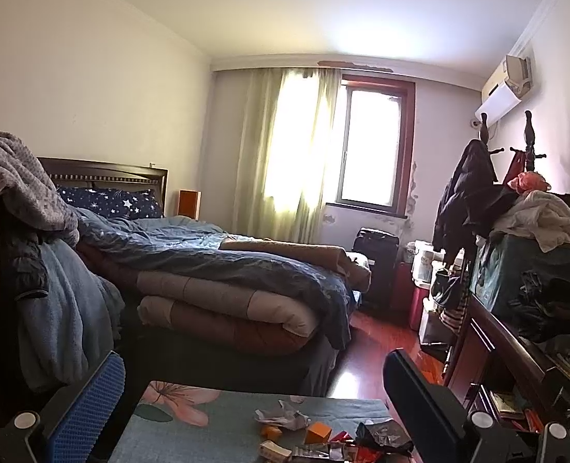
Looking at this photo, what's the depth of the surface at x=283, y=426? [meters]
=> ~0.51 m
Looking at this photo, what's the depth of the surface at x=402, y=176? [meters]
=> ~3.20 m
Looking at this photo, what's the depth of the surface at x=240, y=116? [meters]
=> ~3.68 m
